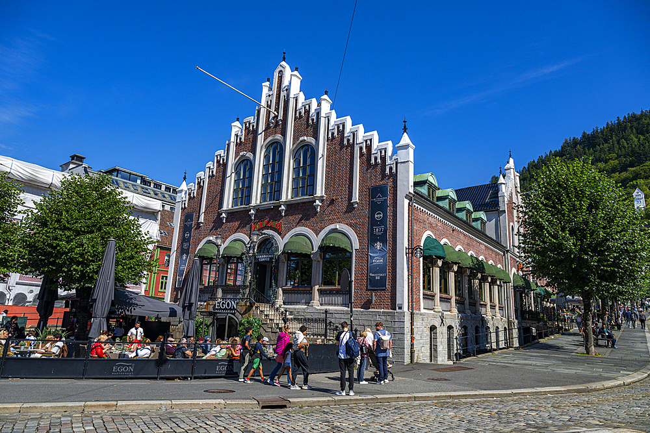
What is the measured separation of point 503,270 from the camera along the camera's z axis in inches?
1221

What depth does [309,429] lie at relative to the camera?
23.2ft

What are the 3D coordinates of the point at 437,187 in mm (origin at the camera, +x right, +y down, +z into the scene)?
(7091, -1850, 26266)

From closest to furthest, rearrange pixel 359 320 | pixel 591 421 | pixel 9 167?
pixel 591 421, pixel 359 320, pixel 9 167

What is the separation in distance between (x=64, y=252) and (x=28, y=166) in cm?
2526

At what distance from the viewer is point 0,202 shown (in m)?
19.1

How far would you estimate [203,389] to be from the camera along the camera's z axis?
10602mm

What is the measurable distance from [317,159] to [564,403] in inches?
652

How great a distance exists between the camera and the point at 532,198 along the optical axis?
24.4m

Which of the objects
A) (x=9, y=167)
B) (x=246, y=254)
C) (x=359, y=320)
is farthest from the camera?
(x=9, y=167)

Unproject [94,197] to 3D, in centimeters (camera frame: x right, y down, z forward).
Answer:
(-1097, -90, 1977)

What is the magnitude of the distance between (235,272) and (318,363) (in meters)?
12.7

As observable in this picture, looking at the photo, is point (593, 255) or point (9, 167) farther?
point (9, 167)

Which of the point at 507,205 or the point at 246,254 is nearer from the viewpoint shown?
the point at 246,254

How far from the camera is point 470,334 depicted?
24.0 meters

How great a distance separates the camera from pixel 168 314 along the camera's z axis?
1944 centimetres

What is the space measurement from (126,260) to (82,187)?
4172mm

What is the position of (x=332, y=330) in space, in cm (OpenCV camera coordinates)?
(36, 556, 2020)

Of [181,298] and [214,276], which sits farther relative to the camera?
[214,276]

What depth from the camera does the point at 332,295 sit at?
21125mm

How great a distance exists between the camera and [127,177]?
236 ft

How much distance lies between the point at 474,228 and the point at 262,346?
1892 cm

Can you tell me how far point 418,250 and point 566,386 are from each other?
8.41m
